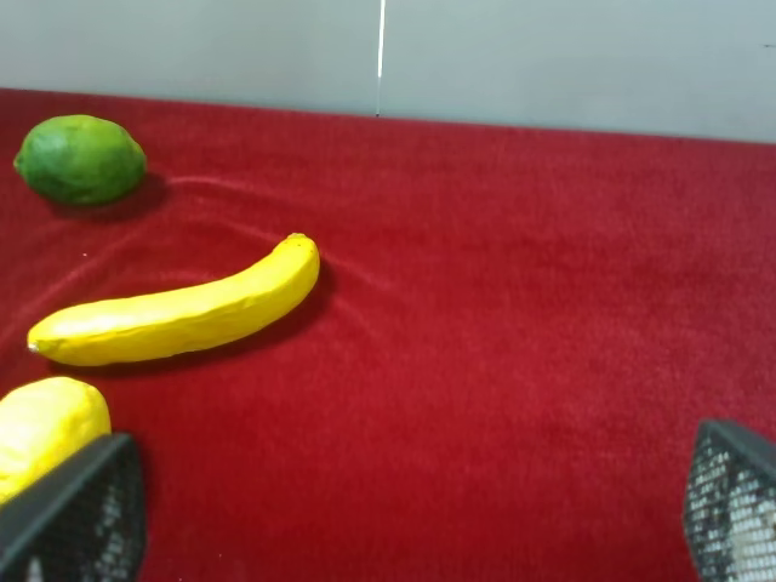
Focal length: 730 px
Sorting detections by x ascending, would the lemon come before or after an object sitting exactly at the image centre? Answer: Before
If the gripper's lateral error is its position minus the lemon's, with leftward positive in the camera view, is that error negative or positive? Answer: Negative
If y grows downward from the top of the photo, does the yellow banana have a bigger y than the lemon? Answer: No
